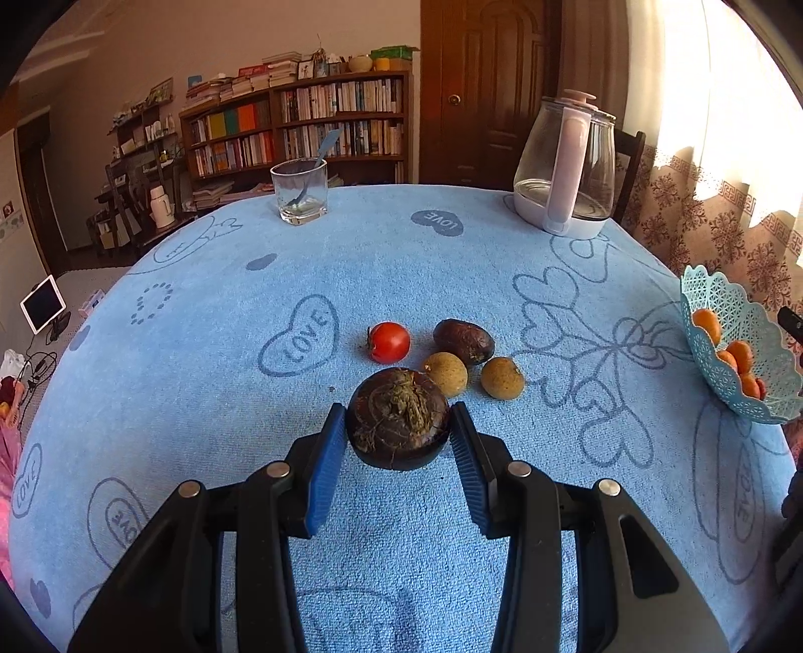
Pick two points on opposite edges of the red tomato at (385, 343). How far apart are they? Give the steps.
Physical size ≈ 2.7 cm
Opposite edges: (368, 343), (410, 343)
Size in pixels = 410 - 368 = 42 px
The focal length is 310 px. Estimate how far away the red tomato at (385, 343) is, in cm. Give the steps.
Distance from the camera = focal length * physical size / size in pixels = 310 * 2.7 / 42 = 19.9 cm
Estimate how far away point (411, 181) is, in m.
1.78
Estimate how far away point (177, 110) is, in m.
1.51
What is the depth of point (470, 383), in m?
0.19
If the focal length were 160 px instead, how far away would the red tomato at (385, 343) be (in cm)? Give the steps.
Distance from the camera = focal length * physical size / size in pixels = 160 * 2.7 / 42 = 10.3 cm
